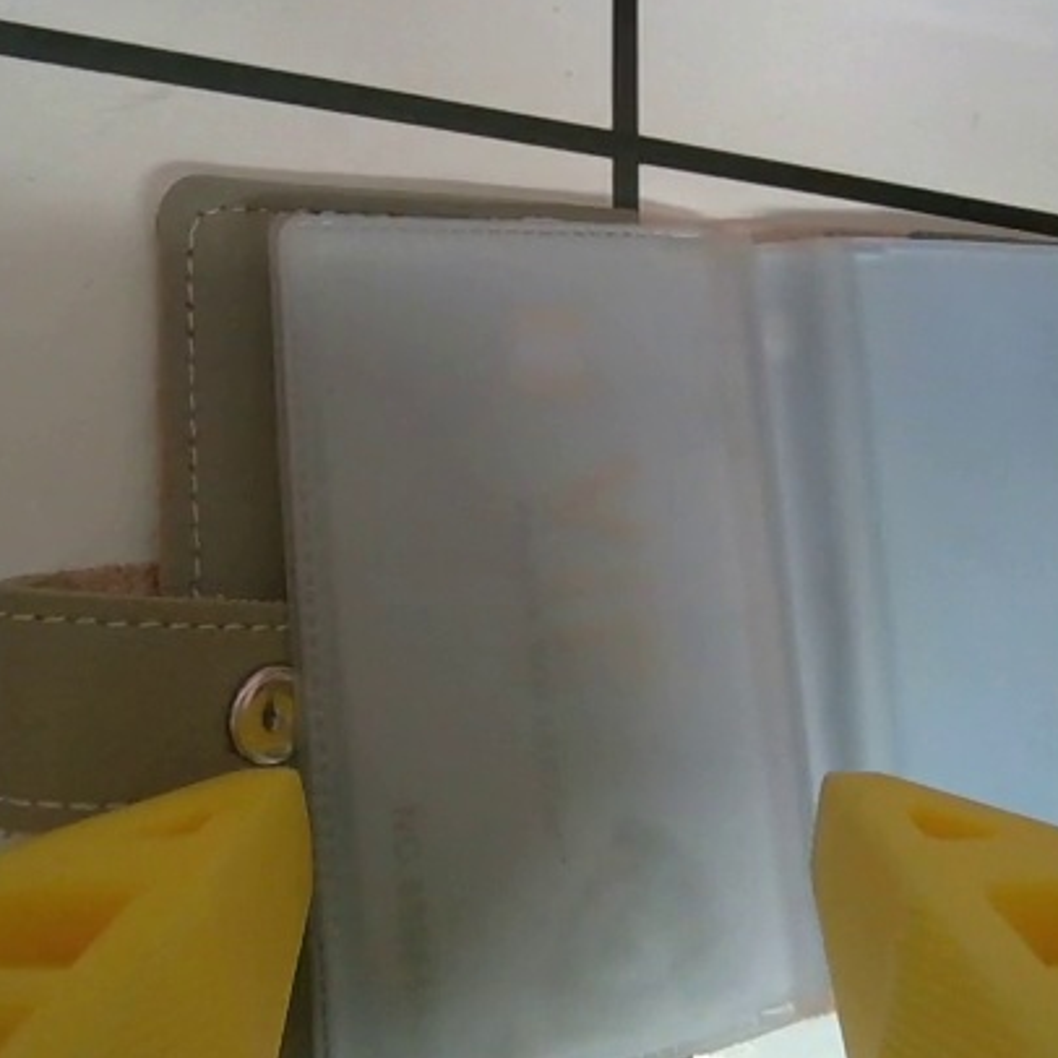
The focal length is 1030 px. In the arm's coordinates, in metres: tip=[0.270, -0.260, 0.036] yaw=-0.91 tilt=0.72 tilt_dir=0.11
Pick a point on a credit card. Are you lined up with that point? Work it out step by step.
Credit card: at (553, 595)
Going straight down, the gripper lands at: (486, 782)
Offset right in the image: about 0.009 m
Offset up in the image: about 0.020 m
Image right, in the arm's axes = (cos(yaw), sin(yaw)) = (cos(-0.91), sin(-0.91)) = (0.614, -0.790)
Image up, in the arm's axes = (-sin(yaw), cos(yaw)) = (0.790, 0.614)
Move = offset right * image right + offset up * image up = 0.009 * (0.614, -0.790) + 0.020 * (0.790, 0.614) = (0.021, 0.005) m
New position = tip + move = (0.270, -0.260) + (0.021, 0.005) = (0.291, -0.255) m
Length of the move = sqrt(0.021^2 + 0.005^2) = 0.022 m
Lined up (within 0.02 m)? 0.022 >= 0.02, so no
